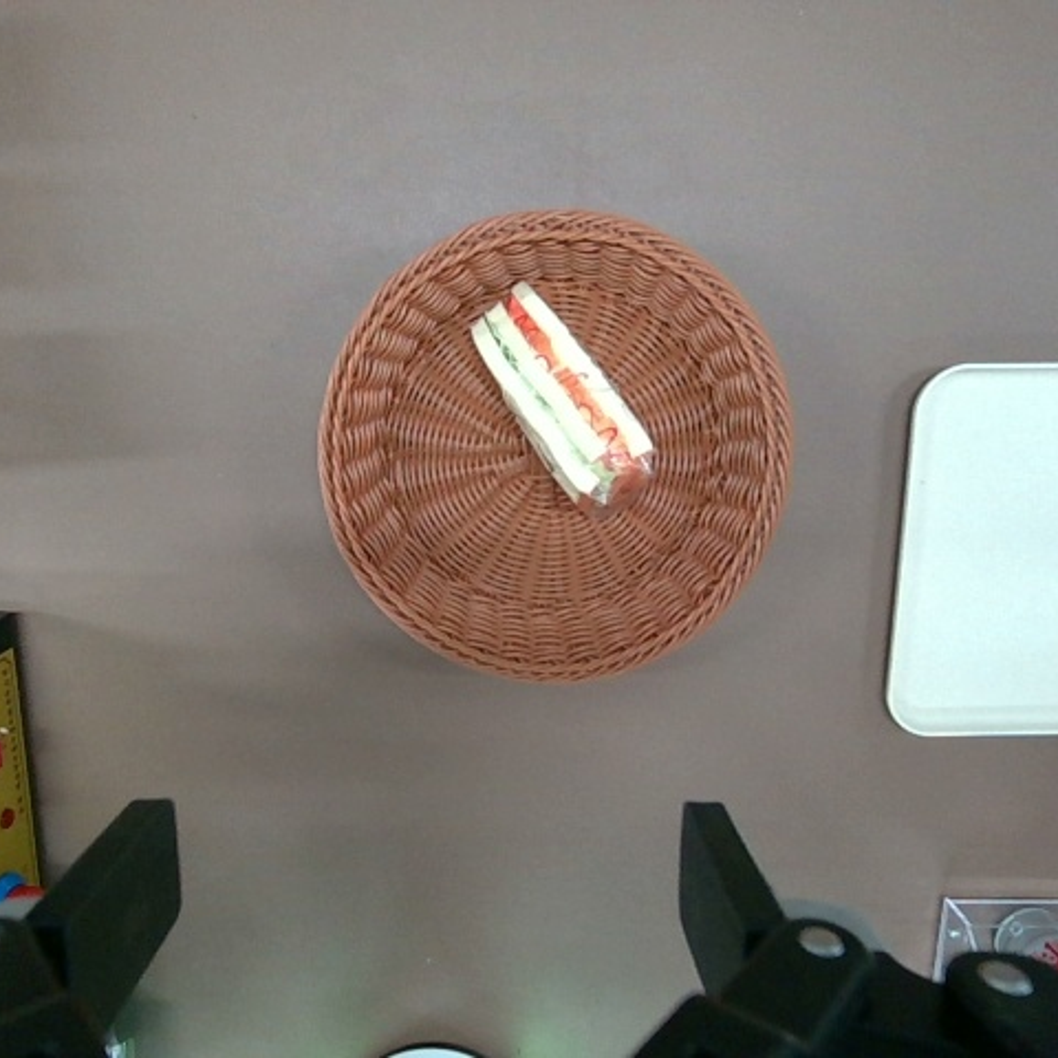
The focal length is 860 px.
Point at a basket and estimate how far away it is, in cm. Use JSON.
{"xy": [428, 552], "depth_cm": 58.4}
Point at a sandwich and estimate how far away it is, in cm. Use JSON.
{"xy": [558, 397], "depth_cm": 47.9}
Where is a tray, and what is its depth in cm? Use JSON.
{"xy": [1056, 552], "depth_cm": 59.4}
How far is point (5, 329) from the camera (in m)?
0.568
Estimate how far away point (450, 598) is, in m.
0.580
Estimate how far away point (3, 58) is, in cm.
53.2
